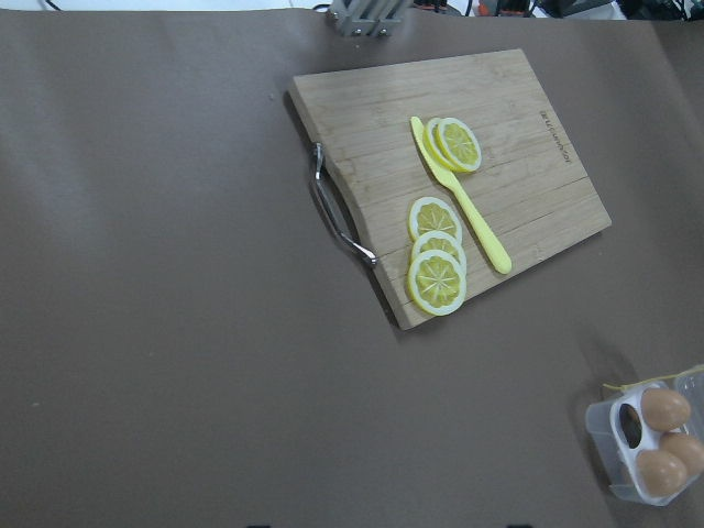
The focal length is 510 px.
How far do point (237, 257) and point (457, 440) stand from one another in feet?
0.775

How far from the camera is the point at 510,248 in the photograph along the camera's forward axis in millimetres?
508

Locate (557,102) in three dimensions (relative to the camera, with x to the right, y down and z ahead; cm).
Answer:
(26.1, -21.0, 65.3)

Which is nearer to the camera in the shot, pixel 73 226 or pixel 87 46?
pixel 73 226

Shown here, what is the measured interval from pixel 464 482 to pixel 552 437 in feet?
0.373

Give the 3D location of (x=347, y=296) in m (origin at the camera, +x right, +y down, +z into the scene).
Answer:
(-0.005, 0.024, 0.423)

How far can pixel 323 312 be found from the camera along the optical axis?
409 millimetres

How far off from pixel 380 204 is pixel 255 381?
0.184 m

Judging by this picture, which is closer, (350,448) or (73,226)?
(73,226)

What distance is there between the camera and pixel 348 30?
0.508 m

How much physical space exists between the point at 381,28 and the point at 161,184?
287mm

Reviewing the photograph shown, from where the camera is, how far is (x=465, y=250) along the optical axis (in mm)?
478

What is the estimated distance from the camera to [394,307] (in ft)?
1.422

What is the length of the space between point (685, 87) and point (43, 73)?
3.023 feet

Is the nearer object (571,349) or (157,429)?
(157,429)

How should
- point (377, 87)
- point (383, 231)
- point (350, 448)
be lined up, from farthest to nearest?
point (377, 87)
point (383, 231)
point (350, 448)

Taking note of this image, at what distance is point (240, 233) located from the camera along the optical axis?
397 mm

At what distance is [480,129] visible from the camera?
54.2cm

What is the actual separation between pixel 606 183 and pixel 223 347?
0.528 meters

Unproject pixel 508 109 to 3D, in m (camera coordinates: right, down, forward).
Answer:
(0.175, -0.177, 0.574)

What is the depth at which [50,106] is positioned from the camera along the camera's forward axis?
0.359 m

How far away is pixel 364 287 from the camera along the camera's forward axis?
434 mm

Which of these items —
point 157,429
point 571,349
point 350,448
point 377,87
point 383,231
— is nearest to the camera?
point 157,429
